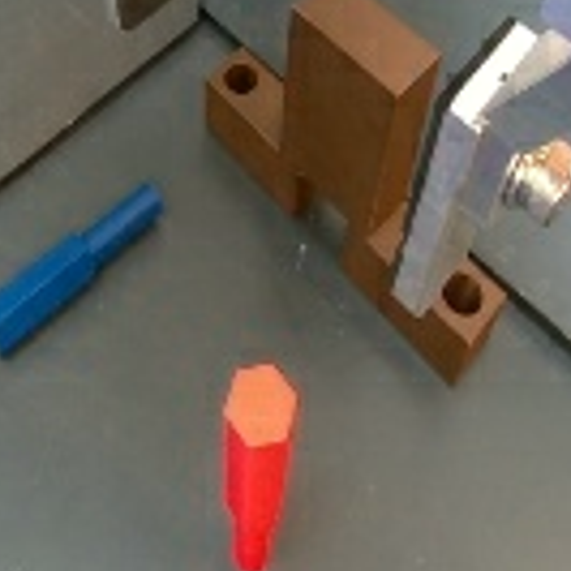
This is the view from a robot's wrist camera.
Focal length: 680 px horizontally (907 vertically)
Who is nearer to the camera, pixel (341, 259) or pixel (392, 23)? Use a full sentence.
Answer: Of pixel (341, 259) and pixel (392, 23), the one in front from the camera's view is pixel (392, 23).
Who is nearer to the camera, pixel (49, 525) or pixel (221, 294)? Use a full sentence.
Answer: Of pixel (49, 525) and pixel (221, 294), the one in front from the camera's view is pixel (49, 525).
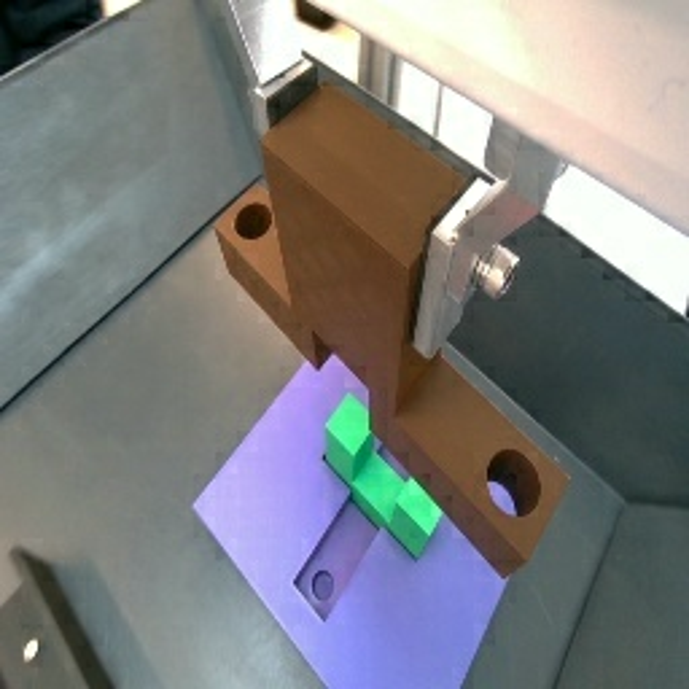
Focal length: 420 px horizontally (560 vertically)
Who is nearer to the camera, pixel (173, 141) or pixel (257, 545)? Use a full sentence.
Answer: Of pixel (173, 141) and pixel (257, 545), the one in front from the camera's view is pixel (257, 545).
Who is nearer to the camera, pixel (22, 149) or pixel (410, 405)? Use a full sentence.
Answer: Of pixel (22, 149) and pixel (410, 405), the one in front from the camera's view is pixel (410, 405).
